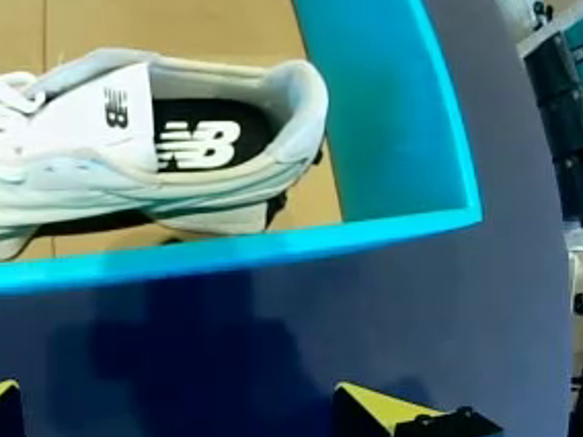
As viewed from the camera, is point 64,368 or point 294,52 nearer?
point 64,368

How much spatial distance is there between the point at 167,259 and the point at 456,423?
0.357 ft

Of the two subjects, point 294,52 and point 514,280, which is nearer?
point 294,52

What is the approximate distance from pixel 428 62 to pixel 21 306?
291mm

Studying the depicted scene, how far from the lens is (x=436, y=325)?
0.354 metres

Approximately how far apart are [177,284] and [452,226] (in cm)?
18.0

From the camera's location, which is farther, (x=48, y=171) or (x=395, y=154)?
(x=395, y=154)

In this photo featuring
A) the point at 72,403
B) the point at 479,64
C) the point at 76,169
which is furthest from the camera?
the point at 479,64

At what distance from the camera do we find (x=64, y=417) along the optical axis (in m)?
0.238

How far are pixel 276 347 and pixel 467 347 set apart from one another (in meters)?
0.188

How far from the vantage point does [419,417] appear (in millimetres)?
86

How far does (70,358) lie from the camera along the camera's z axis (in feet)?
0.812

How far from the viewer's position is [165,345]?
0.272 metres

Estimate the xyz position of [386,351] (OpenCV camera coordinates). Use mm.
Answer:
(80, 104, 332)

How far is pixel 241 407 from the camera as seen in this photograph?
284 millimetres

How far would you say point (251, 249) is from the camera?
6.27 inches

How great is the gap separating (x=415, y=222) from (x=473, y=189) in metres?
0.045

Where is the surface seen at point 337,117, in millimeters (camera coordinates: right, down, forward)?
(37, -75, 320)

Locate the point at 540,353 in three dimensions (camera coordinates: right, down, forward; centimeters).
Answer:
(28.6, 14.0, 40.6)

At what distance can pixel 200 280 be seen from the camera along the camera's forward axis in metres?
0.288

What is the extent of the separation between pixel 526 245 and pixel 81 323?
16.76 inches

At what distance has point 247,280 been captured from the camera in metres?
0.300

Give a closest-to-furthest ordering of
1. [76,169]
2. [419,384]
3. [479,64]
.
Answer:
[76,169], [419,384], [479,64]
